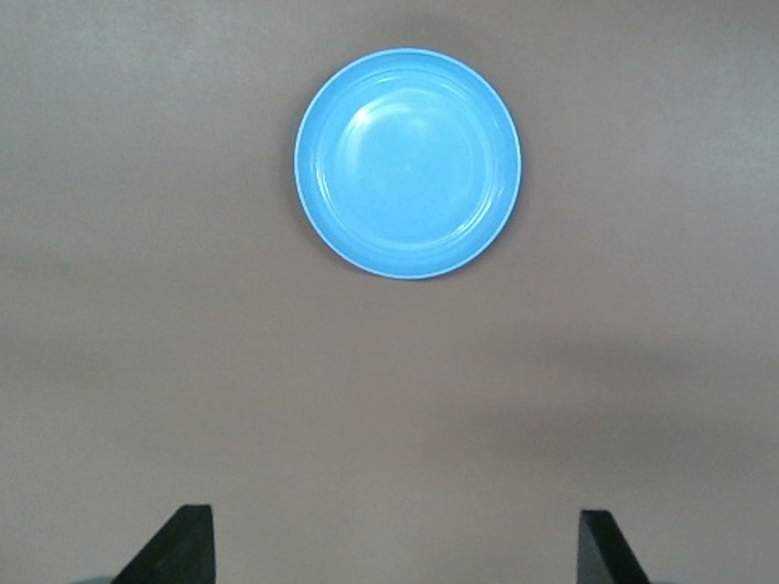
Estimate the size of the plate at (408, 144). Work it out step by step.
Physical size ≈ 20.1 cm
Opposite edges: (407, 48), (407, 277)
Apparent size = 277 - 48 = 229 px
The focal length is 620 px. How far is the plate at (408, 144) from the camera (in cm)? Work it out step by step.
Depth = focal length · physical size / apparent size = 620 · 20.1 / 229 = 54.4 cm
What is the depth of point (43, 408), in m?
0.595
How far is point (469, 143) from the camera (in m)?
0.560
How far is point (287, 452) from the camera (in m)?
0.619
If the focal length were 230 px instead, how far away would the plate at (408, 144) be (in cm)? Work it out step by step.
Depth = focal length · physical size / apparent size = 230 · 20.1 / 229 = 20.2 cm
